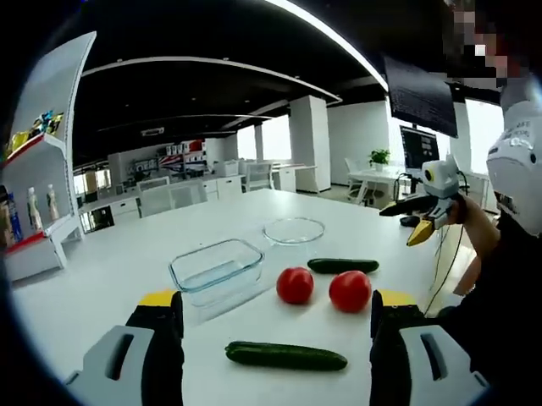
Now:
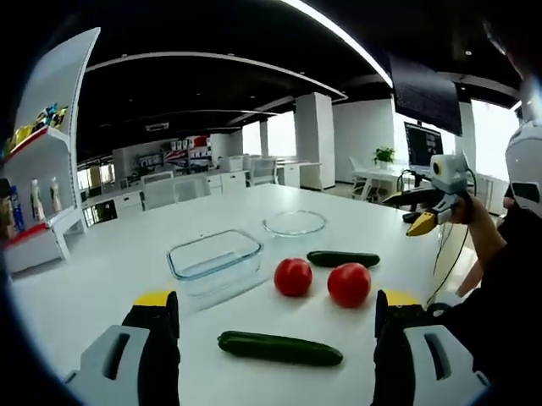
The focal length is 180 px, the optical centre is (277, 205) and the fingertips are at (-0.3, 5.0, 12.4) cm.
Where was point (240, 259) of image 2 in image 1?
[241, 269]
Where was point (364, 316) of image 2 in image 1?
[365, 321]
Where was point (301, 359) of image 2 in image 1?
[306, 365]
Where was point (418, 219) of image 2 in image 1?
[417, 228]
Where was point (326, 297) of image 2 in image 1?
[328, 304]
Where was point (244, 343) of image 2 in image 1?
[250, 353]
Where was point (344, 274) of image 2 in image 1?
[345, 282]
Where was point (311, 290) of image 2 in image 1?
[312, 298]
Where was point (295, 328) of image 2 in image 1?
[298, 336]
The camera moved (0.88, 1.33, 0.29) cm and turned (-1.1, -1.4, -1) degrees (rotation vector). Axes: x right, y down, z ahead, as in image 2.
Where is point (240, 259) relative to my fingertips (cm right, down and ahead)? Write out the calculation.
Same point in image 1: (241, 269)
Lens distortion: small
With the camera's turn undone = (241, 269) rotated by (1.1, 1.4, 1) degrees = (245, 264)
Parallax in x = 245 - 240 = 5 px, too small to triangulate
Depth: about 32.5 cm
Right of the camera: about -7.0 cm
Down from the camera: about 10.1 cm
From the fingertips = (right, down, depth) - fingertips = (-7.0, 10.1, 32.5) - (-0.3, 5.0, 12.4) = (-6.7, 5.1, 20.1) cm
Would closing now pinch that exact spot? no
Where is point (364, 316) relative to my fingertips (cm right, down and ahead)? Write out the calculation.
Same point in image 1: (365, 321)
Lens distortion: too large to triangulate
Depth: about 22.4 cm
Right of the camera: about 14.2 cm
Down from the camera: about 18.0 cm
From the fingertips = (right, down, depth) - fingertips = (14.2, 18.0, 22.4) - (-0.3, 5.0, 12.4) = (14.5, 13.0, 10.0) cm
Would closing now pinch that exact spot? no
